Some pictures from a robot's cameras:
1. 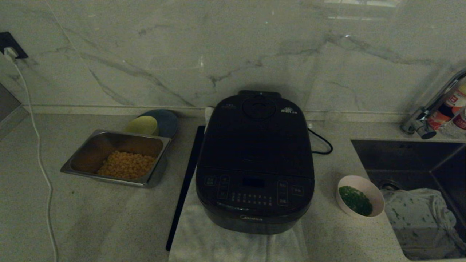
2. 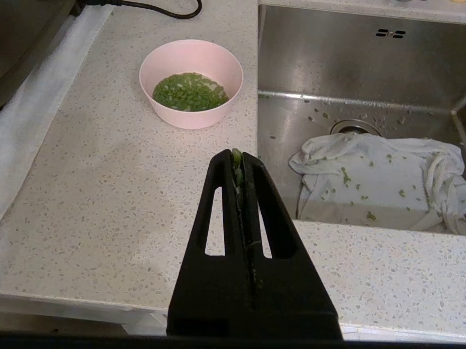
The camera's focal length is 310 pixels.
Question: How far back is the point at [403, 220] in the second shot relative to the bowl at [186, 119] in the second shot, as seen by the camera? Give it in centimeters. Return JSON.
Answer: {"value_cm": 20.6}

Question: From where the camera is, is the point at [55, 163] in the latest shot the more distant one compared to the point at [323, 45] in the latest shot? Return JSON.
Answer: {"value": false}

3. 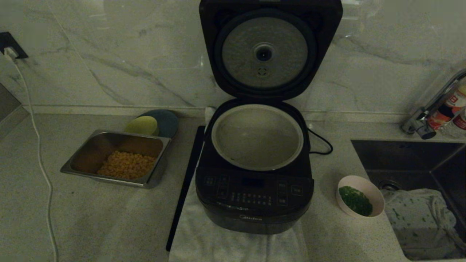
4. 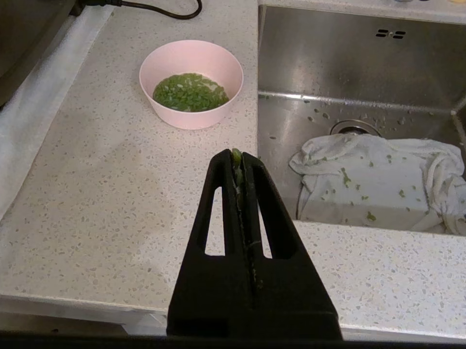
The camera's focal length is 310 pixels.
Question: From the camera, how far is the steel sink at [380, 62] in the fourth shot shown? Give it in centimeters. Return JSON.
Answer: {"value_cm": 59.6}

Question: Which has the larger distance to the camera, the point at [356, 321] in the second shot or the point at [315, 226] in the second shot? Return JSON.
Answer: {"value": "point at [315, 226] in the second shot"}

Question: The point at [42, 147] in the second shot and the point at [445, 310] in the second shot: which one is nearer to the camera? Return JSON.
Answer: {"value": "point at [445, 310] in the second shot"}

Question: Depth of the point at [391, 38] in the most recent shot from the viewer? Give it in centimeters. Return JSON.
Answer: {"value_cm": 56.0}

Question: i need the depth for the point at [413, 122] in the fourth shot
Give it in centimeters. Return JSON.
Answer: {"value_cm": 65.3}

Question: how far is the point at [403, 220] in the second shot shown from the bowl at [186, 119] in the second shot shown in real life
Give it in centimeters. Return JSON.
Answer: {"value_cm": 41.6}

